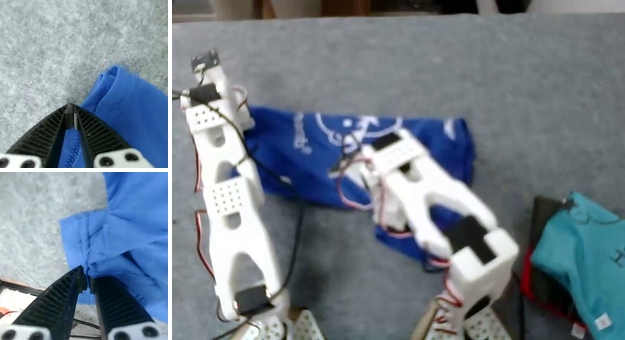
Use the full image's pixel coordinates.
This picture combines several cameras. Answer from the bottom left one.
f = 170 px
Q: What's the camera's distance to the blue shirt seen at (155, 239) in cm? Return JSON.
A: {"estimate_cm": 9.6}
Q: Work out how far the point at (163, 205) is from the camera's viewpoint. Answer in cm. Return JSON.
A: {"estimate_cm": 8.4}
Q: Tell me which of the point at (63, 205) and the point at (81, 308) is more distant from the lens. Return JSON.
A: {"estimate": "point at (81, 308)"}
